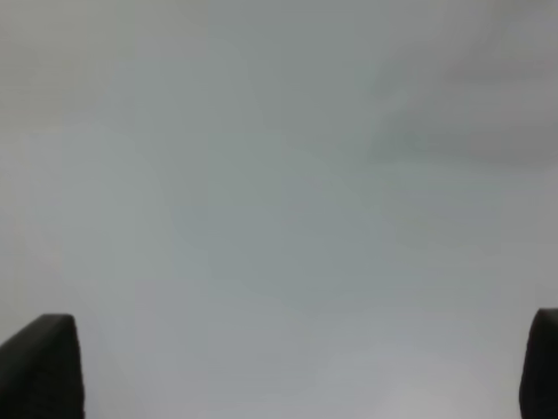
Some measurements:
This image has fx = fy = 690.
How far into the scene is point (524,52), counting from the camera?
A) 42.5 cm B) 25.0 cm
B)
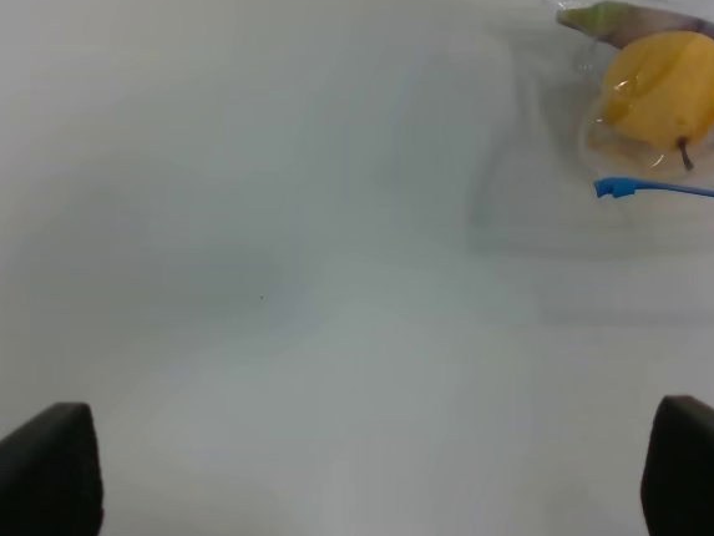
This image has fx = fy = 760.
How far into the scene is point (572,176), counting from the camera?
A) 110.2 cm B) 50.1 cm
B)
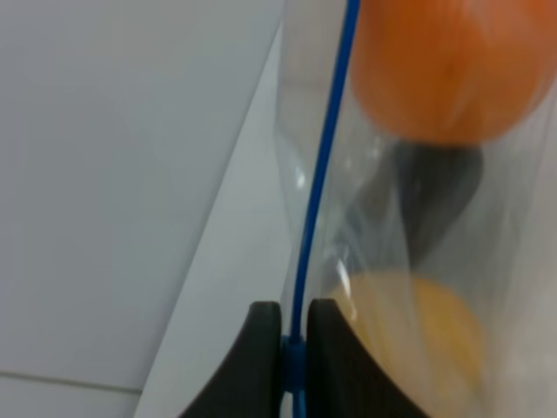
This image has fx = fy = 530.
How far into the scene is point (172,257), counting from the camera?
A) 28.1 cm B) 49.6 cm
B)
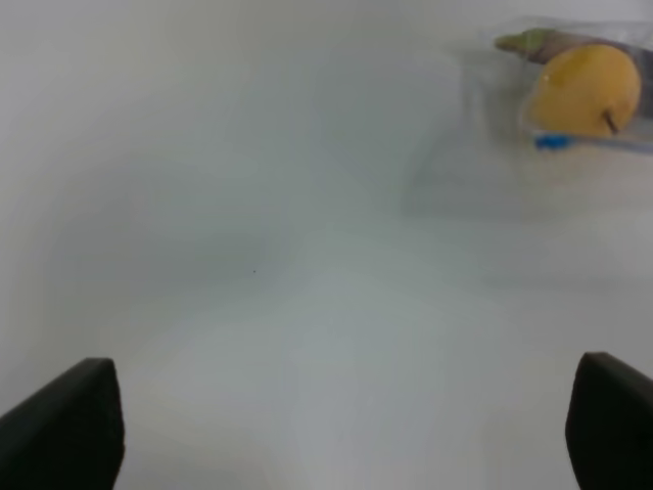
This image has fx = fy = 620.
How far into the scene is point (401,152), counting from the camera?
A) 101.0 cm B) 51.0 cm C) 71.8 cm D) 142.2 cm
B)
